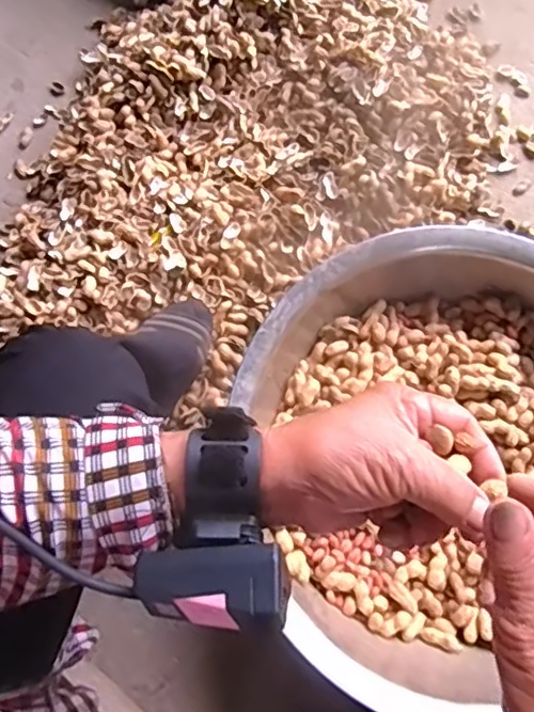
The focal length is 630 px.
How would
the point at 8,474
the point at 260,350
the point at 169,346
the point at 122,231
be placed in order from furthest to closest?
the point at 122,231 > the point at 260,350 > the point at 169,346 > the point at 8,474

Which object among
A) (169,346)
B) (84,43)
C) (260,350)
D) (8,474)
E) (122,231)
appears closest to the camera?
(8,474)

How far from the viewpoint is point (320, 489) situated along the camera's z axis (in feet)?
0.994

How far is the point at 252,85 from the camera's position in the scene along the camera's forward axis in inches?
31.41

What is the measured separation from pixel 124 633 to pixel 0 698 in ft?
1.067

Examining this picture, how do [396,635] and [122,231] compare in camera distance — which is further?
[122,231]

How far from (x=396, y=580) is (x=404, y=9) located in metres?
0.739

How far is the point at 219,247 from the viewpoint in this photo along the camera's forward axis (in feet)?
2.474

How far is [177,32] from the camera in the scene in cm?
76.8

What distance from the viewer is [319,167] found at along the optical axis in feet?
2.495

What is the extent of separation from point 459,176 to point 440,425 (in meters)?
0.552

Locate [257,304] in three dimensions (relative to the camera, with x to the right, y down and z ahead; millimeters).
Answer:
(-10, -65, 760)

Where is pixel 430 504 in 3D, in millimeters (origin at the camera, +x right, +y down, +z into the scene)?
(75, 66, 298)

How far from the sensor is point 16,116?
848 mm

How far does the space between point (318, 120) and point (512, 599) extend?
648mm

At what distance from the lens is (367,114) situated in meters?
0.759

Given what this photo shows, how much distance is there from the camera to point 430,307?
72.4 centimetres

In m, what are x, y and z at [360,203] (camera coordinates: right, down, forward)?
(0.118, -0.194, 0.770)

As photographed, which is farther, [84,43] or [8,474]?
[84,43]

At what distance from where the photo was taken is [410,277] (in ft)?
2.404

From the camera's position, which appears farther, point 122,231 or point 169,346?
point 122,231

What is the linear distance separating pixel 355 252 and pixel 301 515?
38.6 centimetres

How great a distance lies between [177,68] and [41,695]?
0.666 metres
